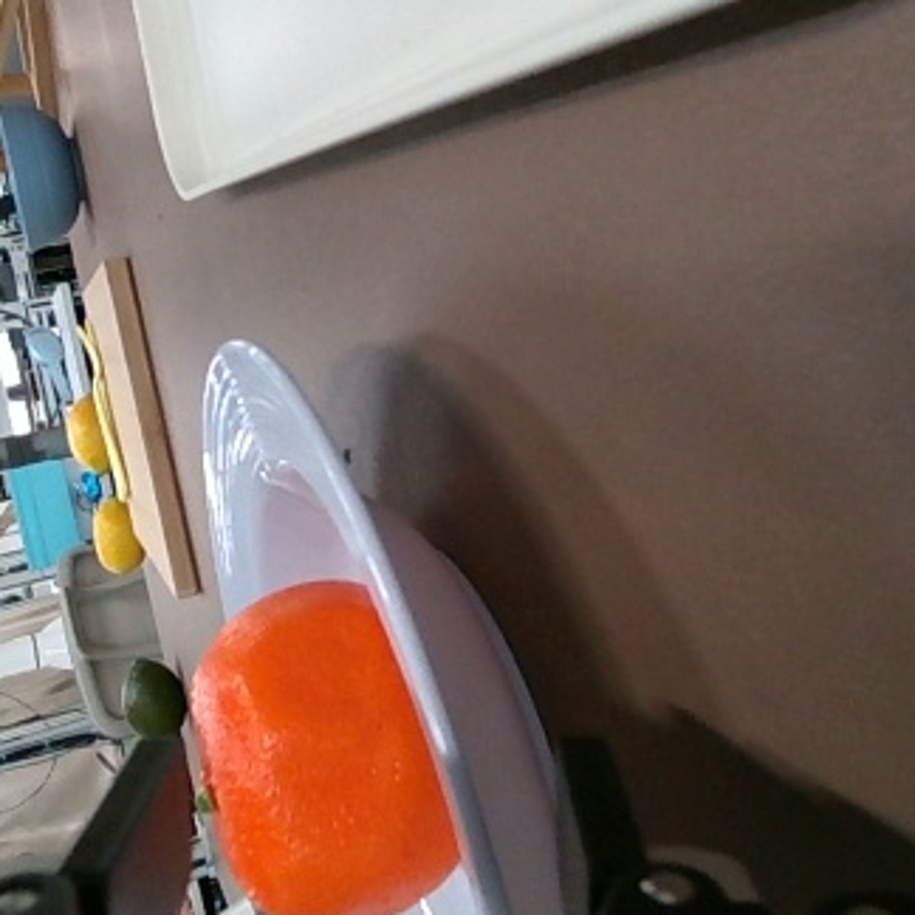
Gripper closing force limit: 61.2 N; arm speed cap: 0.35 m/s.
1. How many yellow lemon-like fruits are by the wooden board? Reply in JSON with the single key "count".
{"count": 2}
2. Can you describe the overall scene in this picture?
The view is turned sideways and shows a brown tabletop with kitchen items and produce, seen close up from a gripper. A bright orange fruit in a pale bowl is in front, with a light tray nearby and a wooden board, yellow fruits, a dark green fruit and a blue bowl farther back. Behind the table is a cluttered room.
3. fingertips to the orange seen at [326, 758] under 0.9 inches?
No.
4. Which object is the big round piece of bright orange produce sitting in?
It is sitting in a pale, whitish bowl.
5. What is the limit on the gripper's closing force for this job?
The gripper's closing force is limited to 61.2 N.
